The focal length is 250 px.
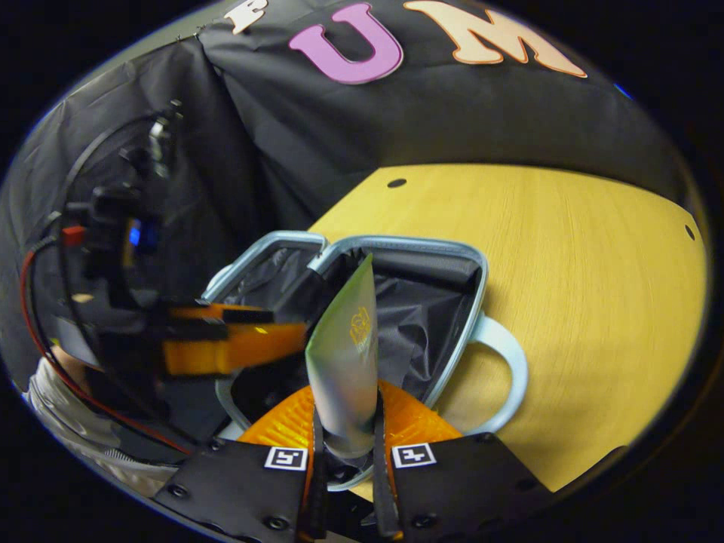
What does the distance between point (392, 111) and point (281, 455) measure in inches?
27.68

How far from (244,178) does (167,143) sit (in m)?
0.343

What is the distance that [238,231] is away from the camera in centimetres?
76.4

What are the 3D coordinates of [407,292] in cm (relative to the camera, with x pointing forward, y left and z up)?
(30.5, -5.9, -3.1)

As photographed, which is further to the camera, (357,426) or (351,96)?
(351,96)

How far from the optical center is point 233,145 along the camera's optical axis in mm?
671

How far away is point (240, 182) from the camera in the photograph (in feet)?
2.408

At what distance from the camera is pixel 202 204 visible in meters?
0.585

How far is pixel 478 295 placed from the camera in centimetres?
22.2

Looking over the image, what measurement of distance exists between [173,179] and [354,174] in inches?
23.53

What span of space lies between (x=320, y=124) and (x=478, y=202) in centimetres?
57.1

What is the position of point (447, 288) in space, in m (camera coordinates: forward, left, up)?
(0.285, -0.106, -0.023)

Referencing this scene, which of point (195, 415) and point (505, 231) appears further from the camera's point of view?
point (195, 415)

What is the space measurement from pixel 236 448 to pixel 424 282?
28.0cm

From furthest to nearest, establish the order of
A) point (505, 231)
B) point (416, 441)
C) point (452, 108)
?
point (452, 108)
point (505, 231)
point (416, 441)

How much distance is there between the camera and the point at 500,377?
0.201 meters

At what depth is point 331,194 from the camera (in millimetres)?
899

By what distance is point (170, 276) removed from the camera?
2.212 ft

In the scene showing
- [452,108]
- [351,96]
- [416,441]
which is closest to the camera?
[416,441]

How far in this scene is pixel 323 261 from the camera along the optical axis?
1.030ft

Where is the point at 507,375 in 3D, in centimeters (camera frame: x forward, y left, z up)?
(19.8, -15.6, -12.2)

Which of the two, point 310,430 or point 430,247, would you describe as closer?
point 310,430

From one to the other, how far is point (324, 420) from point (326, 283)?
0.788 feet
